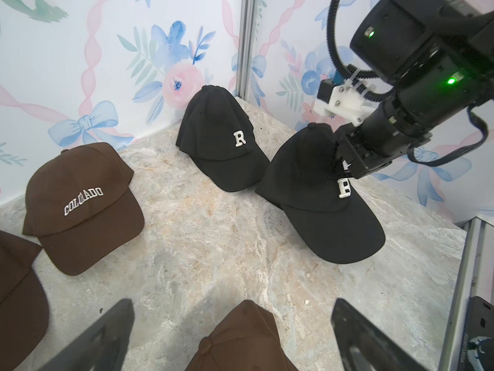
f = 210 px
Check: the fabric at (242, 344) lies to the left of the end effector? Write 1 for yes and 0 for no. -> 0
Q: lateral offset of the brown cap at (84, 215) from the end effector's fingertips. -> Looks like 25.7 cm to the left.
If I wanted my jaws lined up with the black cap at (304, 183), how far would I slide sideways? -> 11.6 cm to the right, more or less.
Along the gripper's pointing direction, how far is the fingertip plane from the black cap at (304, 183)? -> 24.4 cm or so.
What distance along the pointing axis separates the jaws from the fabric at (242, 344)? -> 6.7 cm ahead.
Distance the end effector must still advance to draw even with the brown cap at (84, 215)? -> About 23.8 cm, forward only.
